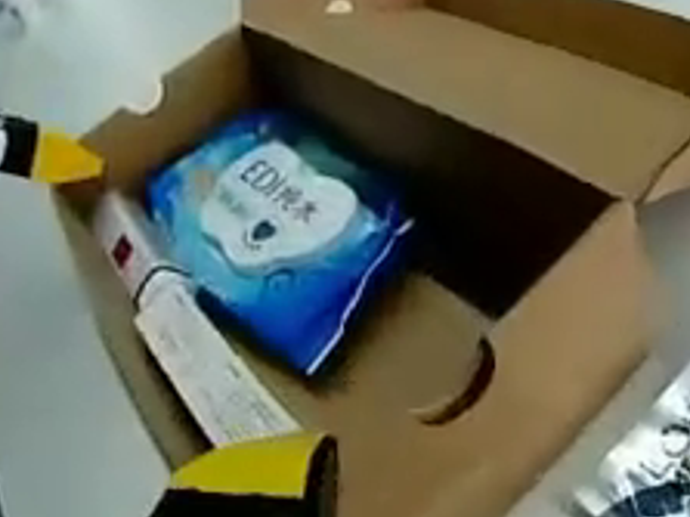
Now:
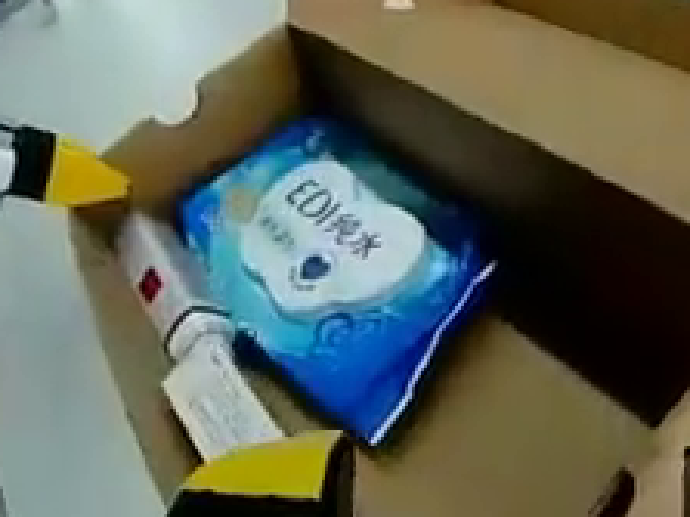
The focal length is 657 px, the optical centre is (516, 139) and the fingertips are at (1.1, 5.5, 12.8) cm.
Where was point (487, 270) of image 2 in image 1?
[406, 226]
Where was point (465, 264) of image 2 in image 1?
[388, 222]
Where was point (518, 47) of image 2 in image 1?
[440, 40]
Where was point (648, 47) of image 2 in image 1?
[555, 40]
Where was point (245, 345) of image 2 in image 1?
[204, 296]
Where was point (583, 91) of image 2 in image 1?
[494, 75]
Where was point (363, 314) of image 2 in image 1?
[303, 267]
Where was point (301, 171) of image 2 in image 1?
[253, 154]
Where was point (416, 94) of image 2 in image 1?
[348, 79]
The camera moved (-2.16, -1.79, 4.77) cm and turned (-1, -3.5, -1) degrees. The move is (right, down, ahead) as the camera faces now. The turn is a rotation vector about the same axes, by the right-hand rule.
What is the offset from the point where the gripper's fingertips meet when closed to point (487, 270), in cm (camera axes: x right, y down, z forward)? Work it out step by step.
Same point in image 1: (406, 226)
Lens distortion: small
Without the rotation = (406, 226) rotated by (1, 3.5, 1) degrees = (446, 212)
Disparity in y = 212 - 270 = -58 px
Pixels from centre = 212 - 139 = 73 px
Depth = (focal length * move down - pixels from centre * move ahead) / disparity = (657 * (-1.79) - 73 * 4.77) / (-58) = (-1176.03 - 348.21) / (-58) = -1524.24 / (-58) = 26.3 cm
Right of the camera = (x - centre x) * depth / focal length = (487 - 516) * 26.3 / 657 = -1.2 cm
Down from the camera = (y - centre y) * depth / focal length = (270 - 139) * 26.3 / 657 = 5.2 cm
From the fingertips = (right, down, depth) - fingertips = (-1.2, 5.2, 26.3) - (1.1, 5.5, 12.8) = (-2.3, -0.3, 13.5) cm
Between the fingers? no
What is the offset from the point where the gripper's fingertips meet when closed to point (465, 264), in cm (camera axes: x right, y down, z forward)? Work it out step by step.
Same point in image 1: (388, 222)
Lens distortion: small
Without the rotation = (388, 222) rotated by (1, 3.5, 1) degrees = (428, 208)
Disparity in y = 208 - 264 = -56 px
Pixels from centre = 208 - 139 = 69 px
Depth = (focal length * move down - pixels from centre * move ahead) / disparity = (657 * (-1.79) - 69 * 4.77) / (-56) = (-1176.03 - 329.13) / (-56) = -1505.16 / (-56) = 26.9 cm
Right of the camera = (x - centre x) * depth / focal length = (465 - 516) * 26.9 / 657 = -2.1 cm
Down from the camera = (y - centre y) * depth / focal length = (264 - 139) * 26.9 / 657 = 5.1 cm
From the fingertips = (right, down, depth) - fingertips = (-2.1, 5.1, 26.9) - (1.1, 5.5, 12.8) = (-3.2, -0.4, 14.1) cm
Between the fingers? no
